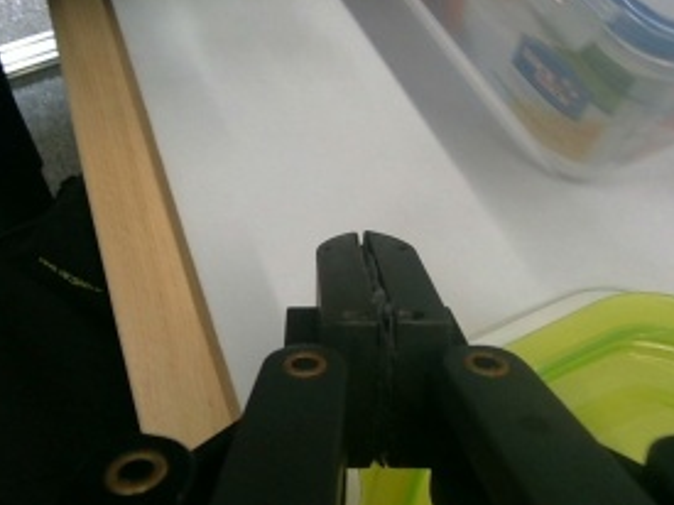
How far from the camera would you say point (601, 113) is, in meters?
about 0.151 meters
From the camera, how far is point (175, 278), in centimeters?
about 17.6 centimeters
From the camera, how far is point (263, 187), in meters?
about 0.185 meters
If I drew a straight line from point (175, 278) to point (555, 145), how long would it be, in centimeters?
about 13.1 centimeters
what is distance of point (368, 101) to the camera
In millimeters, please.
about 200 millimeters
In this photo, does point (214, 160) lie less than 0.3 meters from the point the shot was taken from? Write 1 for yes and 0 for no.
1
